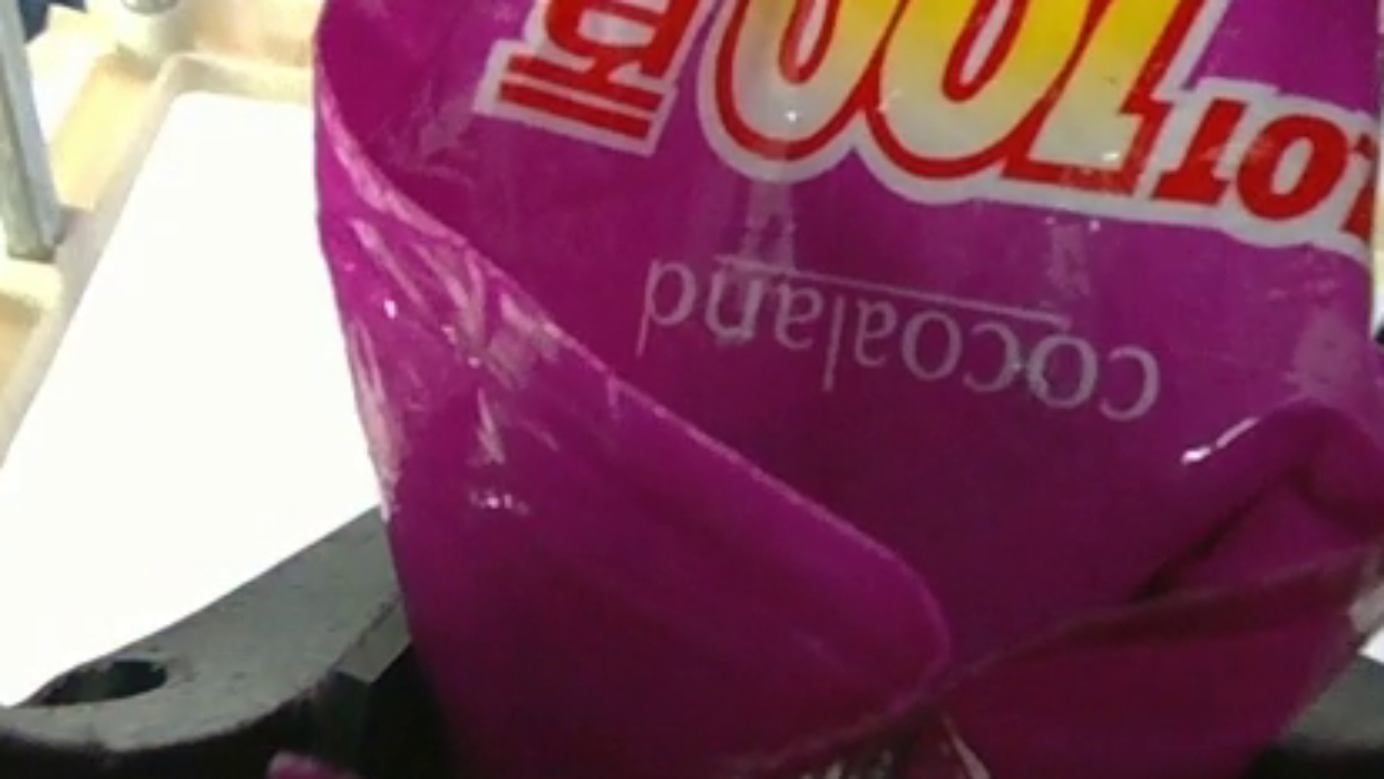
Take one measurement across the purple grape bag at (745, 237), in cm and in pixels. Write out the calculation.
Actual size ≈ 5.2 cm
Opposite edges: (325, 237), (1368, 237)
Apparent size = 1368 - 325 = 1043 px
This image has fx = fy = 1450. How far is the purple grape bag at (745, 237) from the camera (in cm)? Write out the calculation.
Depth = focal length · actual size / apparent size = 1450 · 5.2 / 1043 = 7.2 cm
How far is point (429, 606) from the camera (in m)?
0.07
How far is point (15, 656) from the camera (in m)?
0.39
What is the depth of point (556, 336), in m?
0.07
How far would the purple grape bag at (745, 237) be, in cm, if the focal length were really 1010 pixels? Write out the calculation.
Depth = focal length · actual size / apparent size = 1010 · 5.2 / 1043 = 5.0 cm
